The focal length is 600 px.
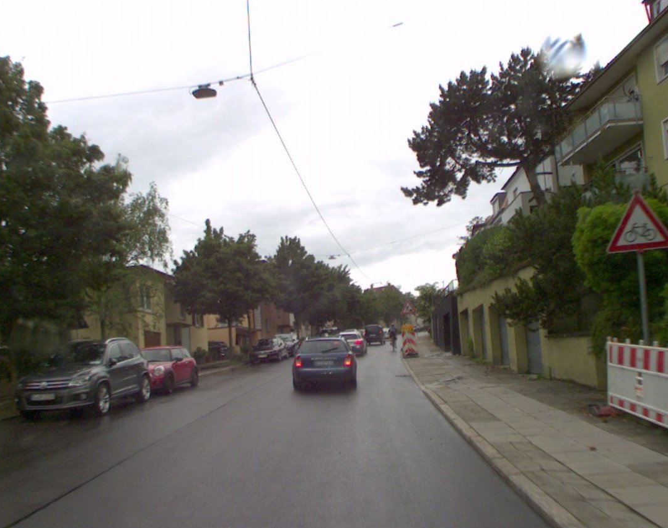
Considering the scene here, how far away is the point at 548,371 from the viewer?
14891 millimetres

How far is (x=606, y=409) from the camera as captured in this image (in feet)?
28.5

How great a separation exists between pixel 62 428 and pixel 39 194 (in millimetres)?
6745

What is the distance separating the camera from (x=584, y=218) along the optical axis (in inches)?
365

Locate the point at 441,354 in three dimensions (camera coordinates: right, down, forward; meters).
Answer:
(4.87, 4.26, 28.20)

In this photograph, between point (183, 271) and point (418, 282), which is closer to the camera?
point (183, 271)

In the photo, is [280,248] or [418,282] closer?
[280,248]

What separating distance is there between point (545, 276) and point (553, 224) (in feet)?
5.02

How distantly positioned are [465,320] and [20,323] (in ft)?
66.8

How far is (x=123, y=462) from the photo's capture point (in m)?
6.83

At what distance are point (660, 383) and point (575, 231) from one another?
9.99 ft

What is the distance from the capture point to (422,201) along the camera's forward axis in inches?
1333

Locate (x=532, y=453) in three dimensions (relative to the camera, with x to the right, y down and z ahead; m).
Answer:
(2.13, 2.05, 6.57)

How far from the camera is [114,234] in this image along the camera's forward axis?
15.2 m

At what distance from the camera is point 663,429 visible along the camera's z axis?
717cm

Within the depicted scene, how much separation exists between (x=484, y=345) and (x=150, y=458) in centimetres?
2054

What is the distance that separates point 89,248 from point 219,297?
18894mm

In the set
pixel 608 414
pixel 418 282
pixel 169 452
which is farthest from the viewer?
pixel 418 282

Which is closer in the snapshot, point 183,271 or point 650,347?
point 650,347

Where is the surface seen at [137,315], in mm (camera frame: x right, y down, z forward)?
(-10503, 2761, 31004)

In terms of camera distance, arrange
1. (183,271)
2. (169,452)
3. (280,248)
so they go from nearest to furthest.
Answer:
(169,452), (183,271), (280,248)

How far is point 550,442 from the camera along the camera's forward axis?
23.3 feet

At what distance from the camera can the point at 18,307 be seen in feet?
45.1
